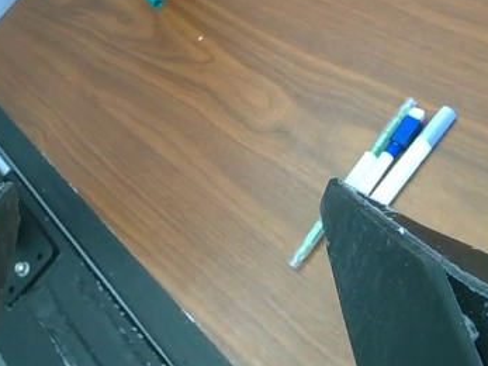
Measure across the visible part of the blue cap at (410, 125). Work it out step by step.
Real span: about 3.9 cm
Opposite edges: (389, 153), (422, 110)
Apparent span = sqrt((422 - 389)^2 + (153 - 110)^2) = 54 px
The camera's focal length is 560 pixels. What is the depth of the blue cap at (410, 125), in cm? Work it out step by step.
Depth = focal length * real span / apparent span = 560 * 3.9 / 54 = 40.4 cm
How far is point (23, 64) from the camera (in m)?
0.672
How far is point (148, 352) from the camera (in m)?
0.426
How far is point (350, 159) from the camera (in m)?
0.420
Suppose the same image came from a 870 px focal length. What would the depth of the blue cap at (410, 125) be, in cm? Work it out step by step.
Depth = focal length * real span / apparent span = 870 * 3.9 / 54 = 62.8 cm
